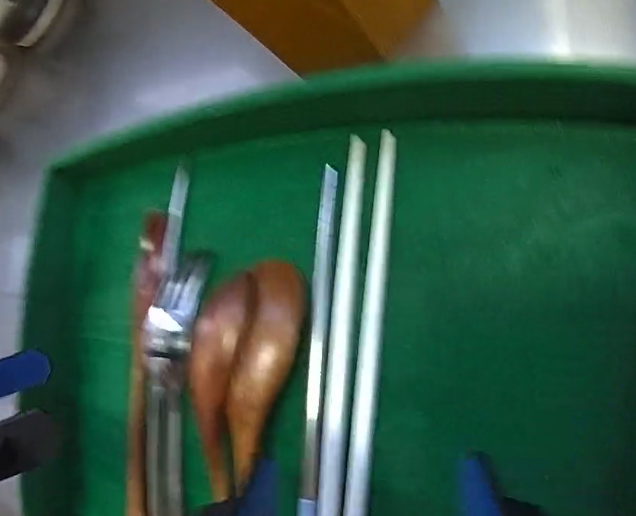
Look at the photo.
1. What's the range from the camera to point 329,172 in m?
0.192
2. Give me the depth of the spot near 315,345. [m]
0.175
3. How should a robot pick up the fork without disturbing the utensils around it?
Grip it gently by its narrow handle and lift it straight up, since other utensils lie close beside it.
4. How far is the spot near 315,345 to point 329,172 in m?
0.070
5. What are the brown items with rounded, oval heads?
Wooden spoons
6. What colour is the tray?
The tray is green.
